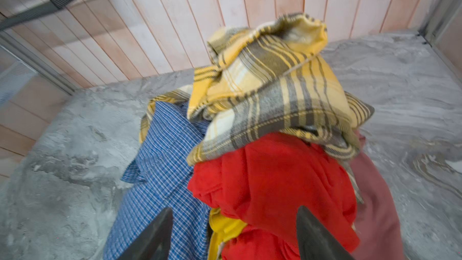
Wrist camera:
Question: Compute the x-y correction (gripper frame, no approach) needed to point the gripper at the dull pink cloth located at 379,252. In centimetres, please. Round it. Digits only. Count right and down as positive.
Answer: +18, +14

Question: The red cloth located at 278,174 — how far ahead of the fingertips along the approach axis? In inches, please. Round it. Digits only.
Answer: 2

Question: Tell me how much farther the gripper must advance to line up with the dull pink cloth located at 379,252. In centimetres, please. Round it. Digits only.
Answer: 5

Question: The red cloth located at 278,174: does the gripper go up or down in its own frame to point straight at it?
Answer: down

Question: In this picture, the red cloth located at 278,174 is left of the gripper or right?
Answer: right

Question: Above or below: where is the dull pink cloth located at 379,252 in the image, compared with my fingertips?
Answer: below

